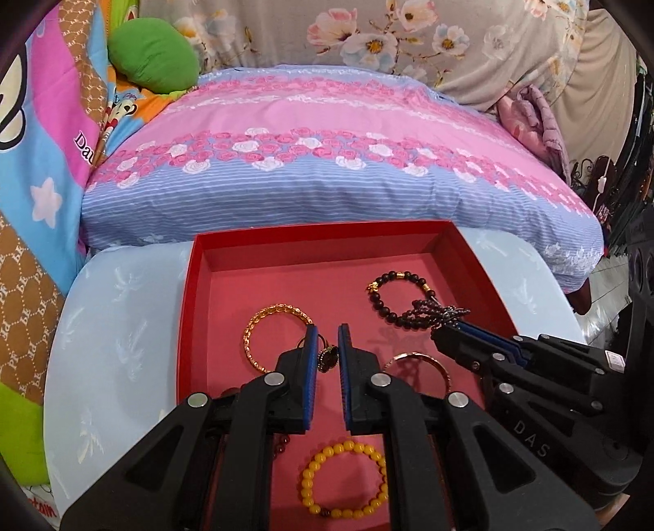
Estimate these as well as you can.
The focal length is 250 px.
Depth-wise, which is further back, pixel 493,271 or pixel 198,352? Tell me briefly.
For pixel 493,271 versus pixel 198,352, the deeper object is pixel 493,271.
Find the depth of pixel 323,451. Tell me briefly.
Pixel 323,451 lies at roughly 0.132 m from the camera.
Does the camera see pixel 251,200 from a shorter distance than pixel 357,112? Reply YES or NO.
YES.
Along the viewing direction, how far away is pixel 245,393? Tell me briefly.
Seen from the camera, pixel 245,393 lies at a depth of 0.069 m.
